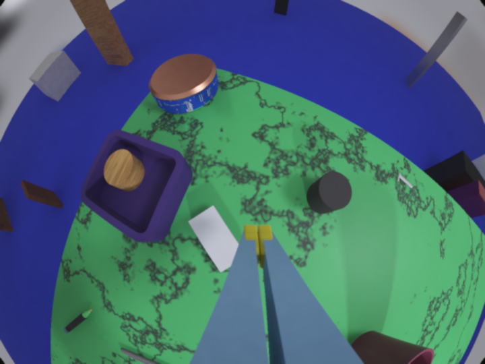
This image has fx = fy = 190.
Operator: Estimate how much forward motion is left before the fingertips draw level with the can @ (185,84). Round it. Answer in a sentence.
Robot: Counting only the direction the gripper points, the can @ (185,84) is ahead of the jaw tips by 0.11 metres.
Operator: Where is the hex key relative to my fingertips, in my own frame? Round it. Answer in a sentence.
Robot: Reaching the hex key means the fingers travel 0.21 metres right, 0.01 metres up and 0.08 metres forward.
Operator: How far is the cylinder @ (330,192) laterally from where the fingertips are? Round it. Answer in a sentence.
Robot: The horizontal offset in the image from the tool tip to the cylinder @ (330,192) is 0.07 metres right.
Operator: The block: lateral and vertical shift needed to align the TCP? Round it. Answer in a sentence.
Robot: Relative to where the gripper currently aims, the block lies 0.03 metres left and 0.03 metres down.
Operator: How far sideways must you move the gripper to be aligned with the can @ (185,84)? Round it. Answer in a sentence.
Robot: Relative to the jaws, the side-to-side position of the can @ (185,84) is 0.07 metres left.
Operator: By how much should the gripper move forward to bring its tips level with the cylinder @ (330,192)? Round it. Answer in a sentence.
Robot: The along-axis distance from the fingertips to the cylinder @ (330,192) works out to 0.04 metres.
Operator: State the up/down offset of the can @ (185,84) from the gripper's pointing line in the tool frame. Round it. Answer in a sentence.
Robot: Seen from the wrist camera, the can @ (185,84) sits off the gripper axis vertically, at 0.10 metres up.
